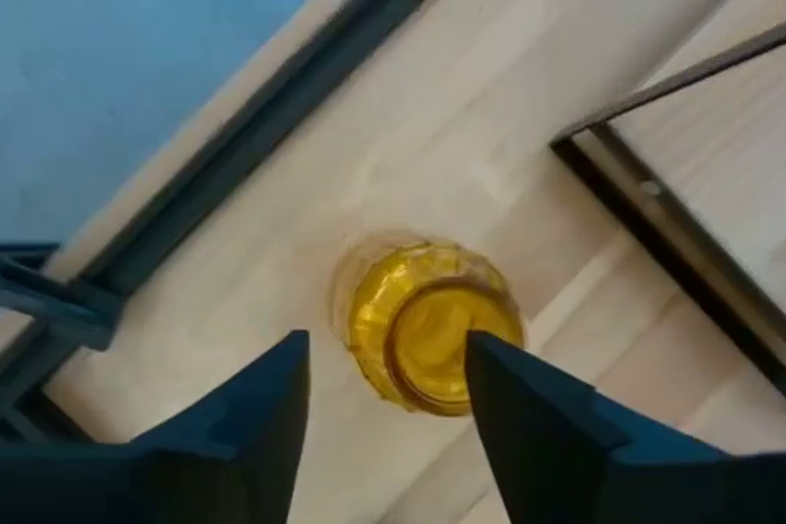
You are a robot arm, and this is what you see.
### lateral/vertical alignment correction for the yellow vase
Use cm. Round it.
1 centimeter right, 1 centimeter up

